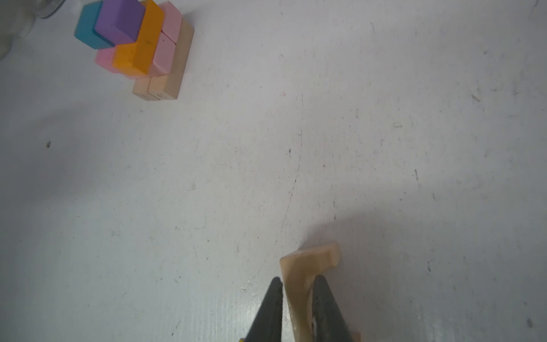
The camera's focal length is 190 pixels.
[request] quick q: the point at x=476, y=145 under 200 mm from the cam? Yes or no?
[reply] Yes
[request] distance from the point at x=476, y=145 to the point at x=349, y=172?
[reply] 67 mm
[request] The point at x=461, y=38 and the point at x=60, y=99: distance?
[reply] 470 mm
[request] Tell me how far into the scene the point at x=310, y=204 sits, measured from the camera.
[reply] 130 mm
[request] Need depth of the point at x=461, y=38 from the camera.
[reply] 114 mm
[request] Which one is deeper in the image, the point at x=349, y=172 or the point at x=221, y=140?
[reply] The point at x=221, y=140
[request] Tell me how far into the scene the point at x=60, y=99 sits, measured from the camera.
[reply] 282 mm
[request] Could you estimate how far the point at x=207, y=271 is from the camera?
[reply] 149 mm
